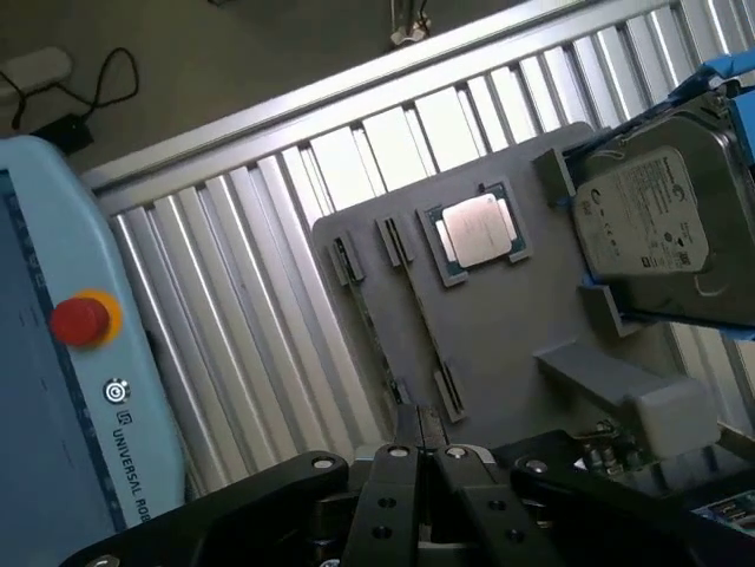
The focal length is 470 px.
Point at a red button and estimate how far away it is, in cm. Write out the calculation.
Location: (79, 319)
Endpoints: (79, 298), (79, 346)
Apparent span = 346 - 298 = 48 px
Physical span ≈ 2.9 cm
Distance = focal length * physical span / apparent span = 470 * 2.9 / 48 = 28.4 cm
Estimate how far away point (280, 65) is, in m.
1.157
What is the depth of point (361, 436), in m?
0.338
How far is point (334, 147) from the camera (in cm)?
33.2
